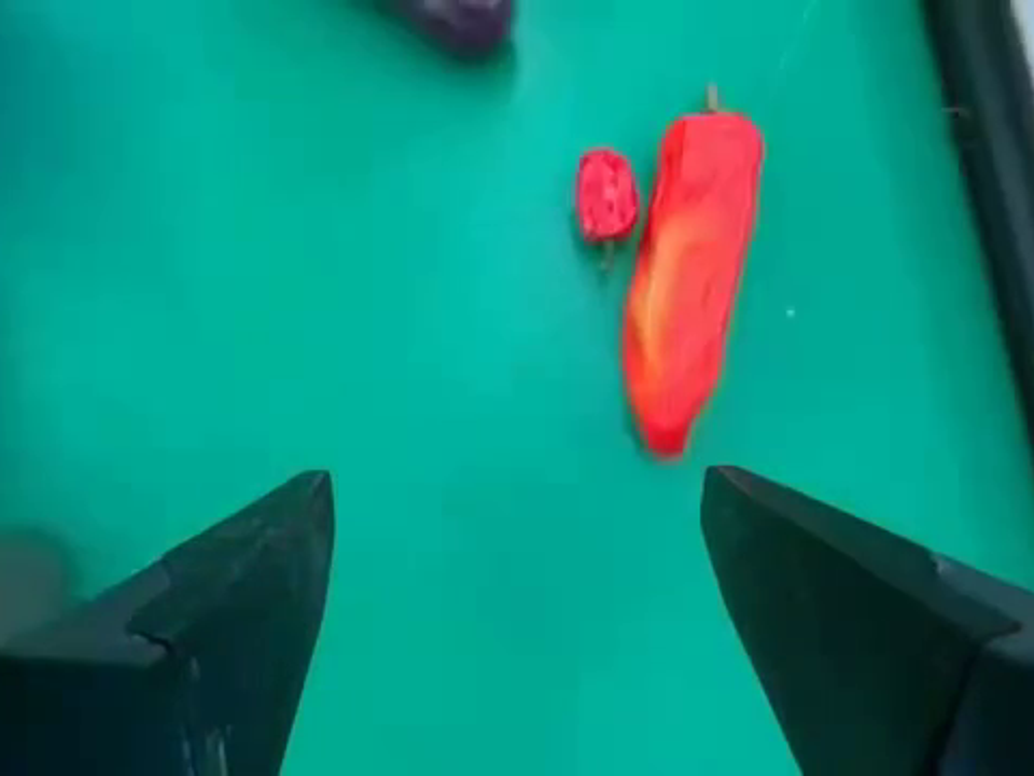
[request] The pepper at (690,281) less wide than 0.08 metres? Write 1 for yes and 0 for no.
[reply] 1
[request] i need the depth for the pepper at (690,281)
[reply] Around 26.2 centimetres.
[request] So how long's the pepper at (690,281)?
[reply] around 13.1 centimetres
